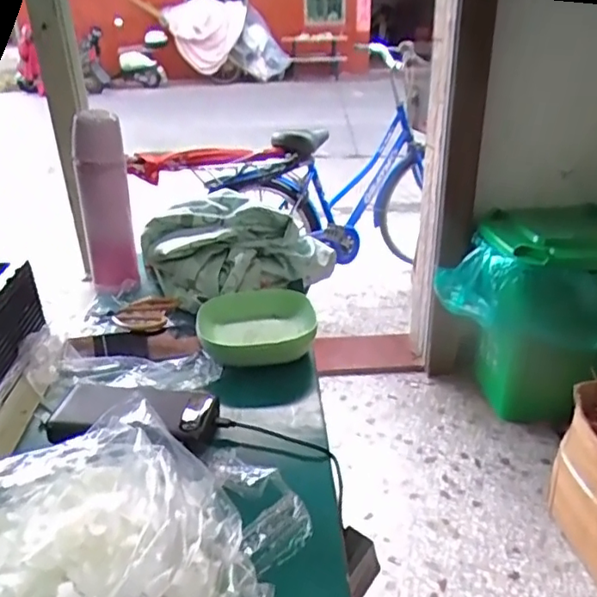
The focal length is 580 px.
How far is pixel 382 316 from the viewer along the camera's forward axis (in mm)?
2260

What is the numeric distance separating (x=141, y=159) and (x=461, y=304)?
1042 mm

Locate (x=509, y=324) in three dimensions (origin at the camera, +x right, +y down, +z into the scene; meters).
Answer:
(0.564, 0.070, 1.548)

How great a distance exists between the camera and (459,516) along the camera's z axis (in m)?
1.40

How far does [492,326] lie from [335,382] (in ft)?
1.72

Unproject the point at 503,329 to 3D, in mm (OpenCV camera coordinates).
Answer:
(558, 83, 1575)

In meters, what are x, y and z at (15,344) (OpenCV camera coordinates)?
(-0.326, 0.053, 0.667)

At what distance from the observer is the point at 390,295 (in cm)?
244.0

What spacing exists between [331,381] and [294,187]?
676 millimetres

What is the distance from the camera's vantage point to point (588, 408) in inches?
53.91

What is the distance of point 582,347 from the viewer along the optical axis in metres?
1.54

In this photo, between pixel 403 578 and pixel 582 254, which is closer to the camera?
pixel 403 578

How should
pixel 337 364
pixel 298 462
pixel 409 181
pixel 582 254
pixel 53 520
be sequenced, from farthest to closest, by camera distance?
pixel 409 181 > pixel 337 364 > pixel 582 254 > pixel 298 462 > pixel 53 520

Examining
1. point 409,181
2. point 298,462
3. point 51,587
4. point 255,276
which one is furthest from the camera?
point 409,181

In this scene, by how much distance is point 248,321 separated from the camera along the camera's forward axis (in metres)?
0.74

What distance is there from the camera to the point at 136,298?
0.81 meters

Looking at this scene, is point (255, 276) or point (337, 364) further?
point (337, 364)

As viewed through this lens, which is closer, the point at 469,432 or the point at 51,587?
the point at 51,587

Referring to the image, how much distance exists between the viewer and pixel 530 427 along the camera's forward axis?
5.494ft

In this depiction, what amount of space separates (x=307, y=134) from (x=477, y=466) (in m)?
1.17

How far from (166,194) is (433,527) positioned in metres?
1.23

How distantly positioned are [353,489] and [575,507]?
501mm

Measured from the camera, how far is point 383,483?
4.842 ft
